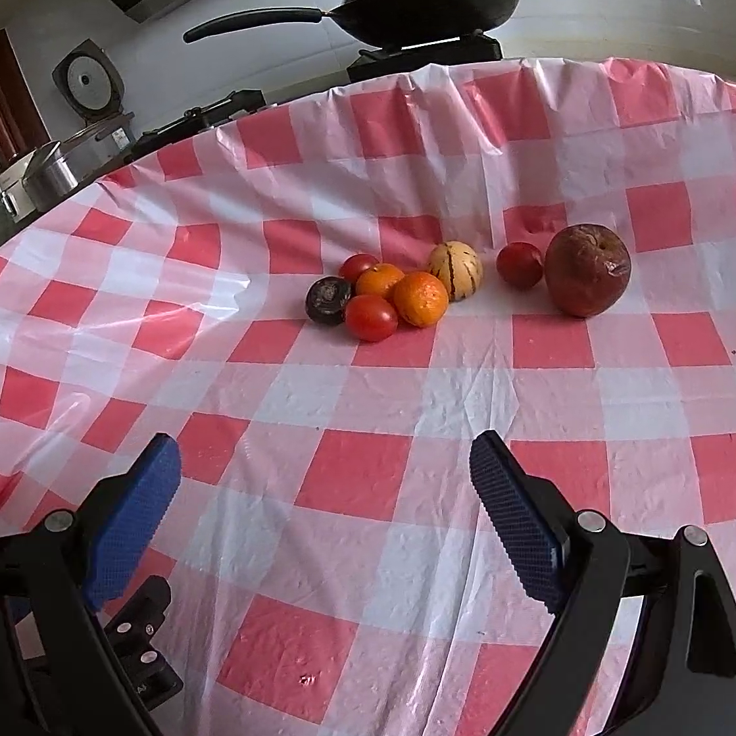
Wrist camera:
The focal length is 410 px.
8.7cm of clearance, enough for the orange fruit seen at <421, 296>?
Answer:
Yes.
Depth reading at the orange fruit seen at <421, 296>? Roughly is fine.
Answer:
28cm.
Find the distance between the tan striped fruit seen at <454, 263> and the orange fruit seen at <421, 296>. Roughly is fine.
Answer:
4cm.
